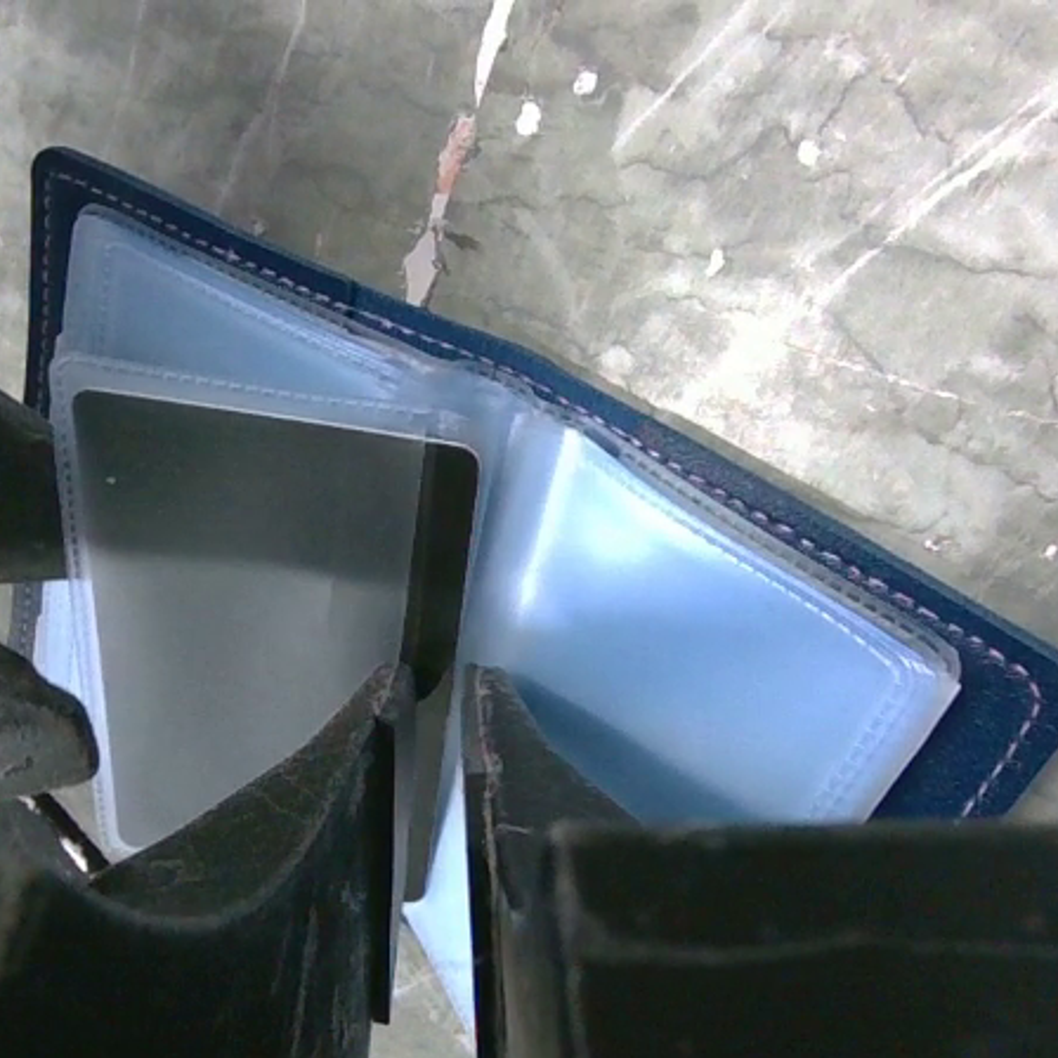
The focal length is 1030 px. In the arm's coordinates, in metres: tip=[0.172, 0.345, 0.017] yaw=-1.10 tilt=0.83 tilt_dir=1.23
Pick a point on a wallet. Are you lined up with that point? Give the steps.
Wallet: pixel (367, 494)
Going straight down, the gripper lands at: (439, 690)
Error right in the picture ≈ -0.006 m
Error up in the picture ≈ 0.030 m
Picture right, in the arm's axes = (cos(yaw), sin(yaw)) = (cos(-1.10), sin(-1.10)) = (0.454, -0.891)
Picture up, in the arm's axes = (-sin(yaw), cos(yaw)) = (0.891, 0.454)
Move = error right · picture right + error up · picture up = -0.006 · (0.454, -0.891) + 0.030 · (0.891, 0.454) = (0.024, 0.019) m
New position = tip + move = (0.172, 0.345) + (0.024, 0.019) = (0.196, 0.364) m
Length of the move = √(0.024² + 0.019²) = 0.031 m
Lined up (within 0.02 m)? 0.031 ≥ 0.02, so no
